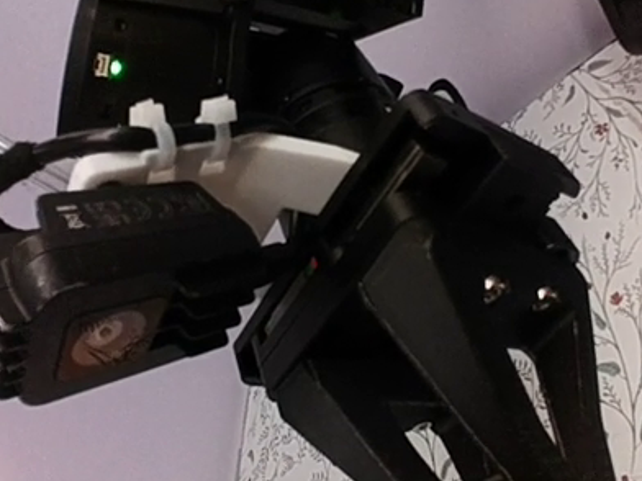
Quick one: the point at column 182, row 43 nearer the lens than the point at column 356, row 274? no
The point at column 549, row 449 is how far from the camera? In centimeters, please. 9.9 centimeters
How far is the point at column 356, row 274 away from the point at column 549, row 449? In centimeters, please. 5.6 centimeters
So how far away from us is the point at column 275, row 188 in this picture? In centimeters, please. 13.1 centimeters
